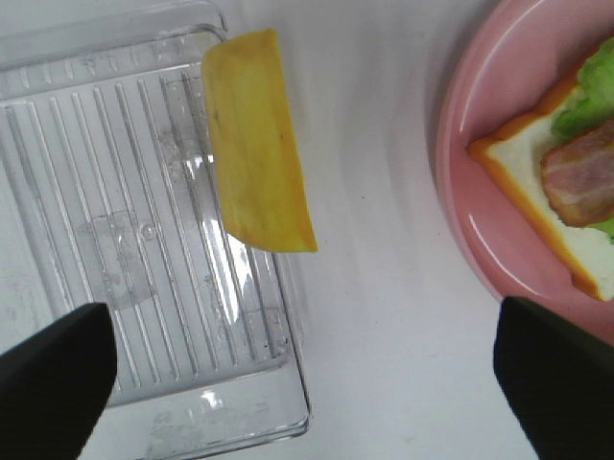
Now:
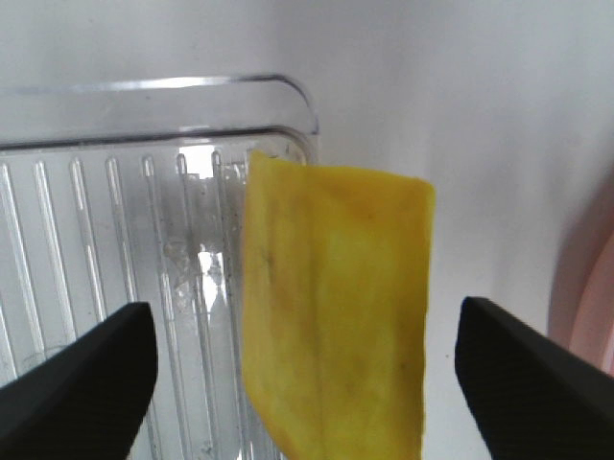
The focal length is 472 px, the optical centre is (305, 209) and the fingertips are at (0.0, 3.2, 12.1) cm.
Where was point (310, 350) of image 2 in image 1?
[242, 156]
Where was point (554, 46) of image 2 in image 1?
out of view
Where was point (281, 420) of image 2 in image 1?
[240, 219]
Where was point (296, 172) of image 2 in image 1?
[216, 48]
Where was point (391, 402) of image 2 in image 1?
[281, 161]
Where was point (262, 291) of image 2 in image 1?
[216, 139]
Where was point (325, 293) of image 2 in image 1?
[241, 114]
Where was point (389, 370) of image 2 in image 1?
[276, 142]
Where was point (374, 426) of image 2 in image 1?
[277, 181]
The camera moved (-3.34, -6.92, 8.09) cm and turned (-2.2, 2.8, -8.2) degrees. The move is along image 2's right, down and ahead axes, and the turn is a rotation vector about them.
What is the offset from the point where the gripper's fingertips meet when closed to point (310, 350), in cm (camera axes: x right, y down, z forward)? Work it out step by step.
In image 1: (242, 156)
Lens distortion: small
With the camera's turn undone = (242, 156) rotated by (2.2, -2.8, 8.2) degrees = (228, 127)
Parallax in y = 127 - 350 = -223 px
Pixels from centre = 127 - 209 = -82 px
Depth = (focal length * move down - pixels from centre * move ahead) / parallax = (472 * (-6.92) - (-82) * 8.09) / (-223) = (-3266.24 - (-663.38)) / (-223) = -2602.86 / (-223) = 11.7 cm
Right of the camera = (x - centre x) * depth / focal length = (310 - 305) * 11.7 / 472 = 0.1 cm
Down from the camera = (y - centre y) * depth / focal length = (350 - 209) * 11.7 / 472 = 3.5 cm
From the fingertips = (right, down, depth) - fingertips = (0.1, 3.5, 11.7) - (0.0, 3.2, 12.1) = (0.1, 0.3, -0.4) cm
Between the fingers? yes
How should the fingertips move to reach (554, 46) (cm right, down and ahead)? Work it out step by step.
In image 1: out of view, so can't triangulate
Depth ≈ 15.7 cm
Right of the camera = (x - centre x) * depth / focal length = (554 - 305) * 15.7 / 472 = 8.3 cm
Down from the camera = (y - centre y) * depth / focal length = (46 - 209) * 15.7 / 472 = -5.4 cm
From the fingertips = (right, down, depth) - fingertips = (8.3, -5.4, 15.7) - (0.0, 3.2, 12.1) = (8.3, -8.6, 3.6) cm
Between the fingers? no
